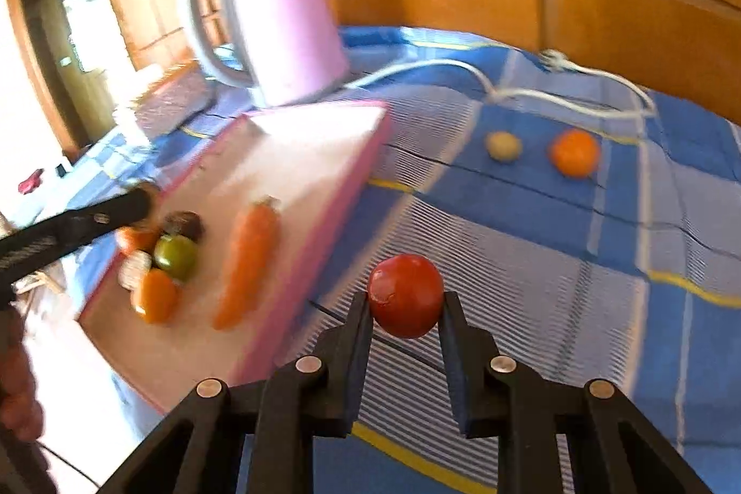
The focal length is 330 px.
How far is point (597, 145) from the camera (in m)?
0.232
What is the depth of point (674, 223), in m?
0.192
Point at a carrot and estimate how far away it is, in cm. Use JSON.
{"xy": [248, 262], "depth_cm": 18.9}
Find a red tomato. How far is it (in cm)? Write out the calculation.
Position in the image: (407, 295)
Edge pixels: (405, 253), (405, 339)
Size in the image = 339 − 253 = 86 px
True size ≈ 3.1 cm
Depth = focal length × true size ÷ size in the image = 330 × 3.1 ÷ 86 = 11.9 cm
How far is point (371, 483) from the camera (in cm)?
11.3
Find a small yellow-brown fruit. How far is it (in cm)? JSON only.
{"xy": [502, 146], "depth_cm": 26.1}
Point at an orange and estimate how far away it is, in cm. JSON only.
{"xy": [574, 154], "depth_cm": 23.4}
